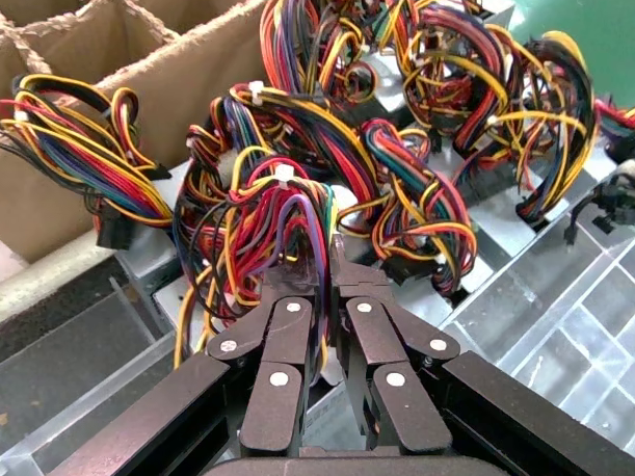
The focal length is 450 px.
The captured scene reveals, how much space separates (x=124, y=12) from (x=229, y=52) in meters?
0.09

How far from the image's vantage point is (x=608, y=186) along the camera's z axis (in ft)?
1.52

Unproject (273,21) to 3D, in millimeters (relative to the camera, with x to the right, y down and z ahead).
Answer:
(-31, -154, 323)

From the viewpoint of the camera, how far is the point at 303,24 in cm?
32.9

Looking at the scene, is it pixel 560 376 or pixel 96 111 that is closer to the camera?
pixel 96 111

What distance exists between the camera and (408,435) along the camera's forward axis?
75 millimetres

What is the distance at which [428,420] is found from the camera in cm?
7.9

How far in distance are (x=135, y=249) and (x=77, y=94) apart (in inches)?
4.01

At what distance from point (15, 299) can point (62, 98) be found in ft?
0.51

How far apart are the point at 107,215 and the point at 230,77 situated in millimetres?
162

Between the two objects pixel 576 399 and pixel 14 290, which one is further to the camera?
pixel 576 399

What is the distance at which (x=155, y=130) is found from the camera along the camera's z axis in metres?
0.34

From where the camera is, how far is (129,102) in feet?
0.99

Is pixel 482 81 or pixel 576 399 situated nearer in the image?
pixel 482 81

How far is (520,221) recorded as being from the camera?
35.0cm

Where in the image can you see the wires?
(262, 225)

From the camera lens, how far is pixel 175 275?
0.956 feet

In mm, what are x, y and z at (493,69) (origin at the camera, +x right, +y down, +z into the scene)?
(113, -109, 301)
